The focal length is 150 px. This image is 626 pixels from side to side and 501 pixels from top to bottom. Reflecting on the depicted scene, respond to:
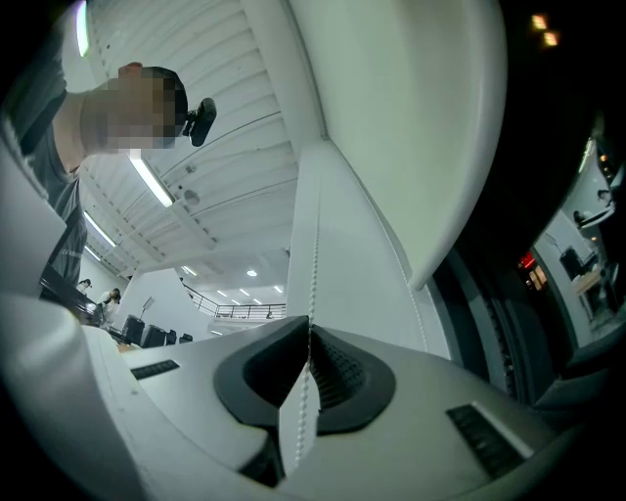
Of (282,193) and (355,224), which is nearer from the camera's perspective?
(355,224)

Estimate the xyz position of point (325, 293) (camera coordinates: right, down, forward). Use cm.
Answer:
(2.7, 7.6, 24.7)

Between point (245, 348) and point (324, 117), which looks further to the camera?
point (324, 117)

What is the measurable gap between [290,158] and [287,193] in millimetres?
387

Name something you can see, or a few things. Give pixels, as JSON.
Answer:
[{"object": "bead chain", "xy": [315, 264]}]

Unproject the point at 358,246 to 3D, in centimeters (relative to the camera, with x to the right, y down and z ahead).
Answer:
(9.8, -0.6, 28.7)

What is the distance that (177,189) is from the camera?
4.648ft

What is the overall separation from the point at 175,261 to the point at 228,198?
2.000 m

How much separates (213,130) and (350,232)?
5.229 feet

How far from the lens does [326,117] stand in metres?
0.737

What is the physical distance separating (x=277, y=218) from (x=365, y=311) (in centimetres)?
174.8

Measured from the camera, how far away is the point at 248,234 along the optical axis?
203.7 centimetres

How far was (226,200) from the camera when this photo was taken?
1597 millimetres

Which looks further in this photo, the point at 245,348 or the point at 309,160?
the point at 309,160

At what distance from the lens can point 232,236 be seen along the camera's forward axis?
206.3cm

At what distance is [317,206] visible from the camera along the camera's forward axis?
409 mm

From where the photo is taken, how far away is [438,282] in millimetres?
181

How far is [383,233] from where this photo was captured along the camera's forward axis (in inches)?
11.28
